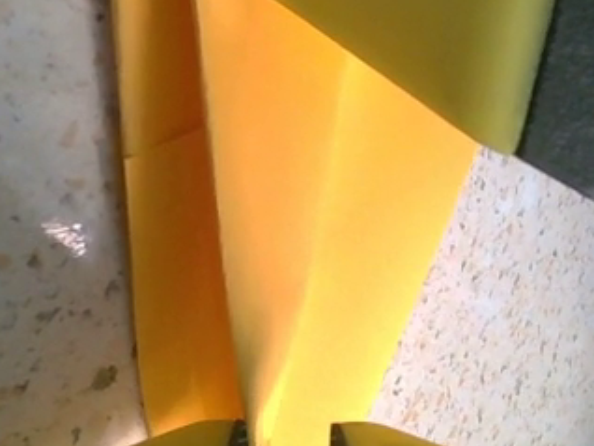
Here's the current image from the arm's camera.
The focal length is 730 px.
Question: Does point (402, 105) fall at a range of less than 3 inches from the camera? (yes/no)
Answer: no

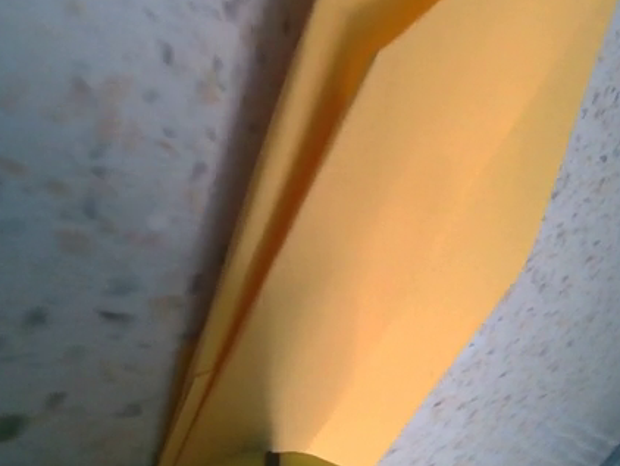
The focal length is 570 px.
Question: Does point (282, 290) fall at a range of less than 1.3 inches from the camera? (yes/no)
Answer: no

